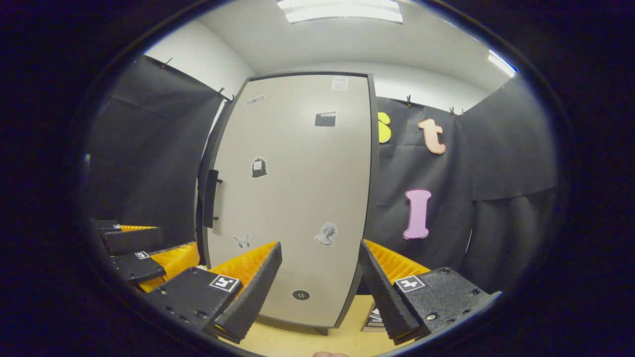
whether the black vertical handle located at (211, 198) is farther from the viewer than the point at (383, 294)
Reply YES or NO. YES
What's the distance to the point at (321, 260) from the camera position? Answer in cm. 26.2 cm
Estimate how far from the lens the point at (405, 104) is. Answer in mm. 809 mm
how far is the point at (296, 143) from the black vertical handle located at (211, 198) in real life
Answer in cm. 23.1 cm
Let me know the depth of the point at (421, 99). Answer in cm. 81.2 cm
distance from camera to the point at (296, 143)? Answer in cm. 30.6 cm
